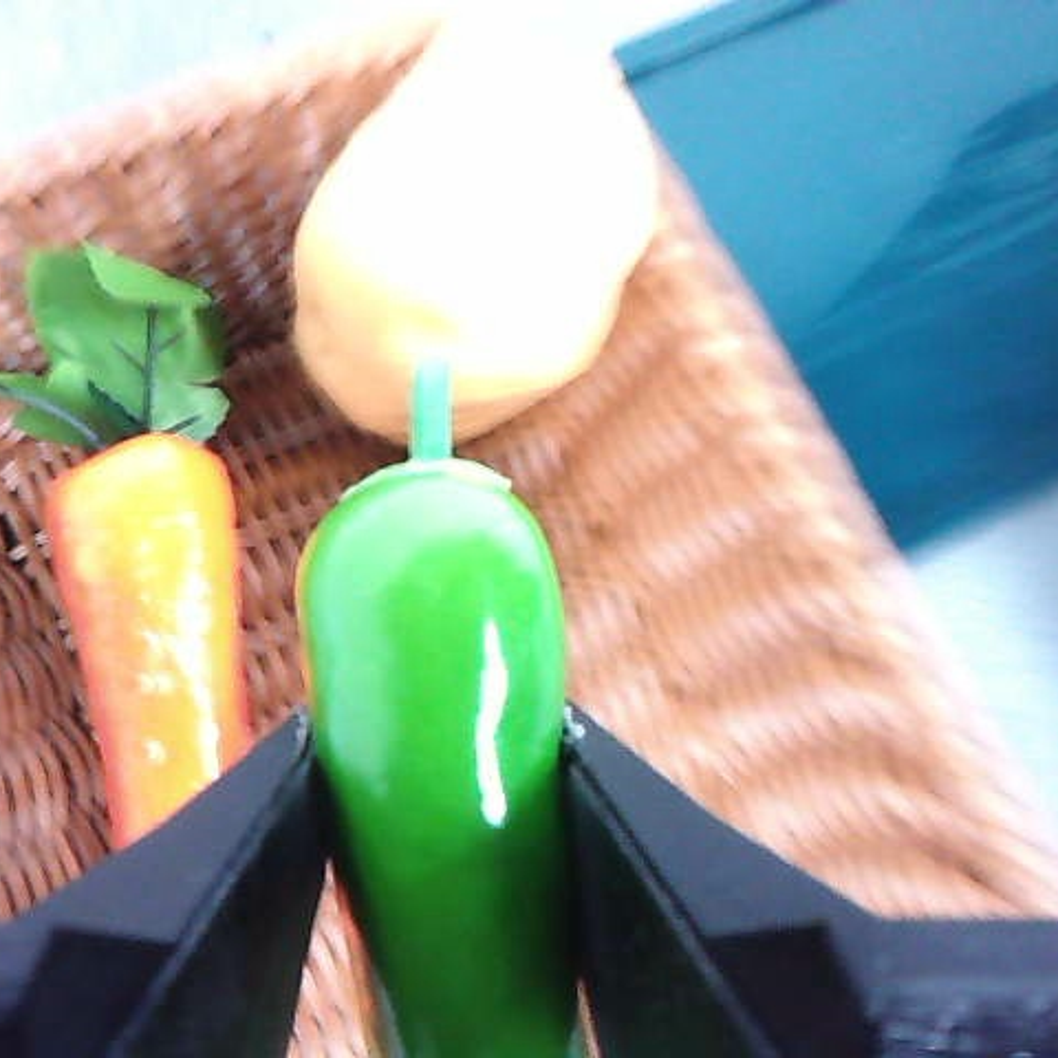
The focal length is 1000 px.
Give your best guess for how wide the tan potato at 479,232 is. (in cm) 7cm.
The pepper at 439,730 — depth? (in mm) 100mm.
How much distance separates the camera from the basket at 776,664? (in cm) 21cm.
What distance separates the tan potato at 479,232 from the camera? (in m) 0.19m.
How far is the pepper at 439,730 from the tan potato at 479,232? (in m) 0.12m.
